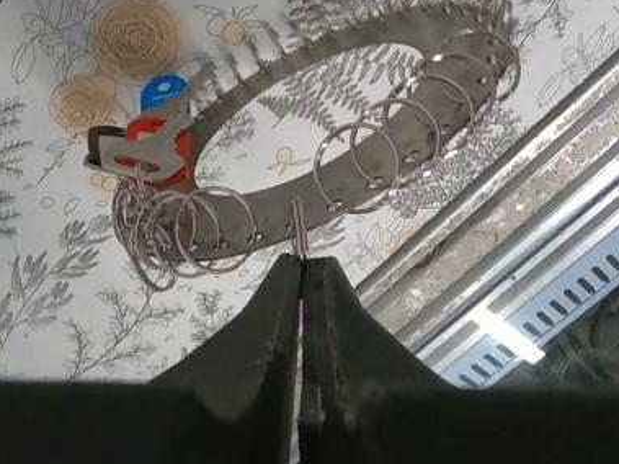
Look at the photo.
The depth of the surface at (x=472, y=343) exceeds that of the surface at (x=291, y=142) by ten centimetres.
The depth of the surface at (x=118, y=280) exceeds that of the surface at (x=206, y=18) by seven centimetres.
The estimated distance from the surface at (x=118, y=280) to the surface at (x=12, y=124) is ten centimetres.
